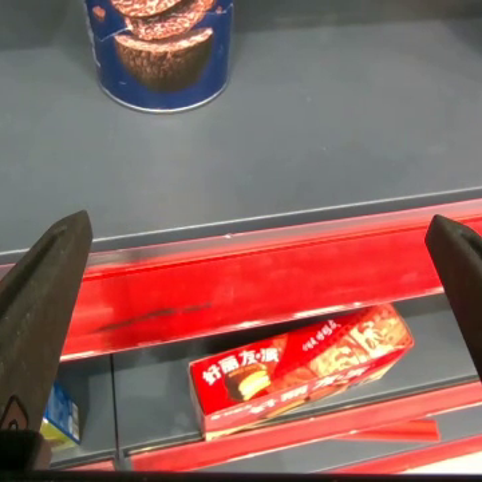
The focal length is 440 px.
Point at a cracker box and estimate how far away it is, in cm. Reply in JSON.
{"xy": [261, 379], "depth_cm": 43.0}
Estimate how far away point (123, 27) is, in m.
0.174
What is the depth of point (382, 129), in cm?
20.6
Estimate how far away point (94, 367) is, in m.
0.546
